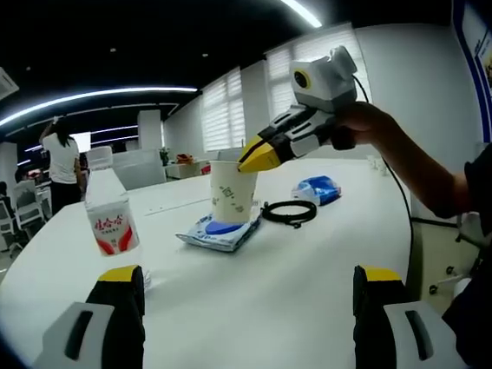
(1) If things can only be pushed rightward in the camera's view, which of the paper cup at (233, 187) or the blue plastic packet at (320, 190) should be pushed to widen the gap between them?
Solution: the blue plastic packet
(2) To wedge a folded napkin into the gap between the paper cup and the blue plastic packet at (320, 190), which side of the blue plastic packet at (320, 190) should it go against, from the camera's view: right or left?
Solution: left
